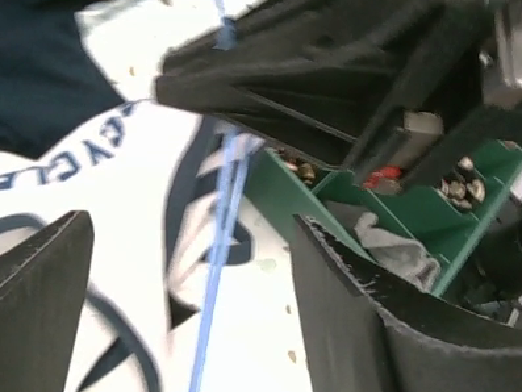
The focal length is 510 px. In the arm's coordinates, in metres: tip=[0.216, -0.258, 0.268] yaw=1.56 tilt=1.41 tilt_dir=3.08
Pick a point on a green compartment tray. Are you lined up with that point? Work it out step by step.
Green compartment tray: at (422, 215)
Spot straight below the gripper: (95, 352)
Offset right in the image ≈ 0.280 m
Offset up in the image ≈ 0.130 m
Image right, in the arm's axes = (cos(yaw), sin(yaw)) = (cos(1.56), sin(1.56)) = (0.011, 1.000)
Image up, in the arm's axes = (-sin(yaw), cos(yaw)) = (-1.000, 0.011)
Move = offset right * image right + offset up * image up = 0.280 * (0.011, 1.000) + 0.130 * (-1.000, 0.011) = (-0.127, 0.281) m
Goal = tip + move = (0.216, -0.258) + (-0.127, 0.281) = (0.089, 0.023) m
Distance to move = sqrt((-0.127)^2 + 0.281^2) = 0.308 m
Lined up (within 0.02 m)? 0.308 >= 0.02, so no
